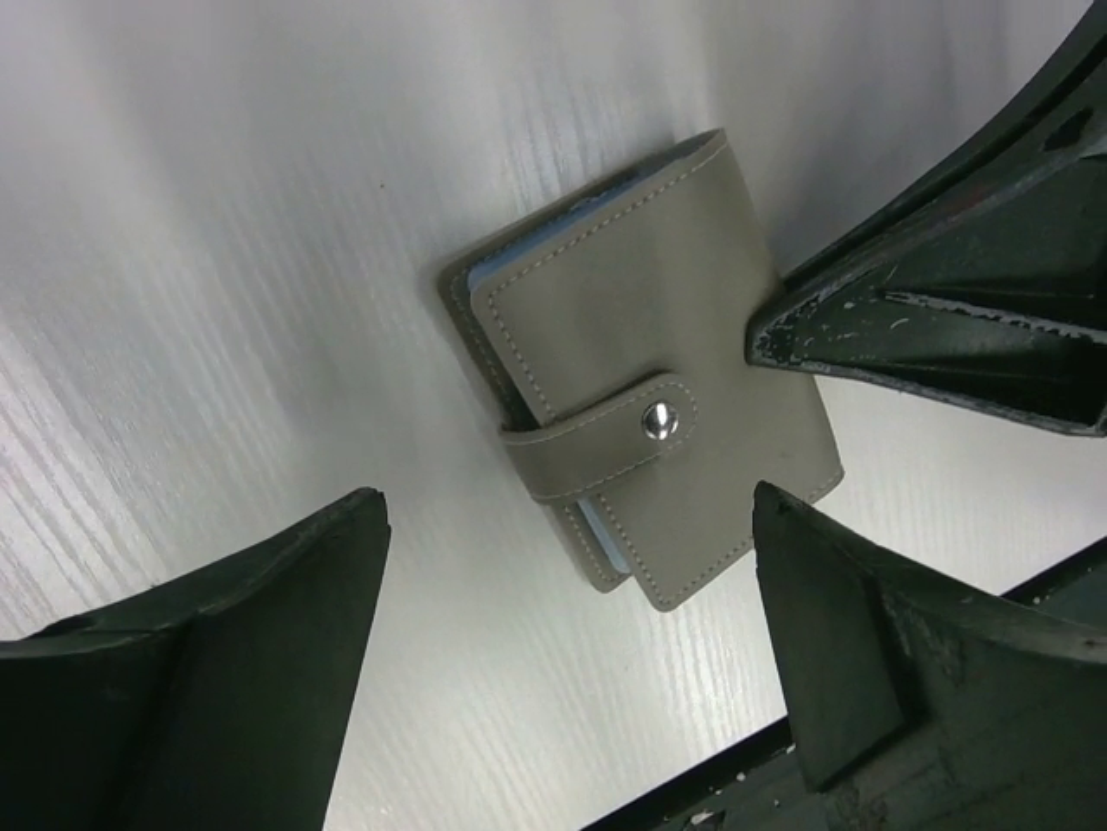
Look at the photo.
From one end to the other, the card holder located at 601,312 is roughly 110 millimetres.
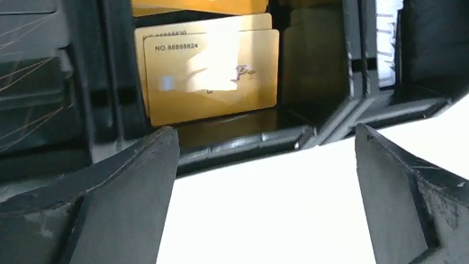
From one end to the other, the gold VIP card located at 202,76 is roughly 82 millimetres.
